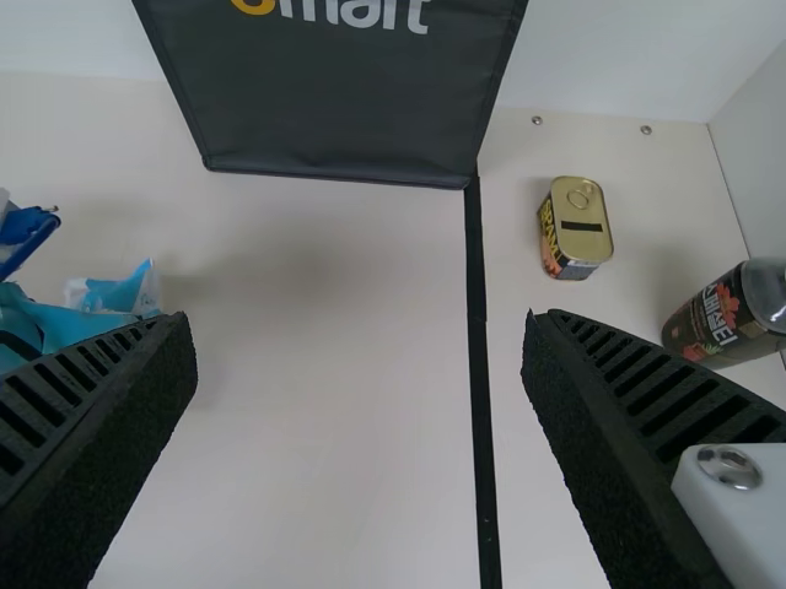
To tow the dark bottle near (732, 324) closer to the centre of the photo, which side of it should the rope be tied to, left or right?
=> left
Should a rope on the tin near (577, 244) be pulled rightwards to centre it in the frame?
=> no
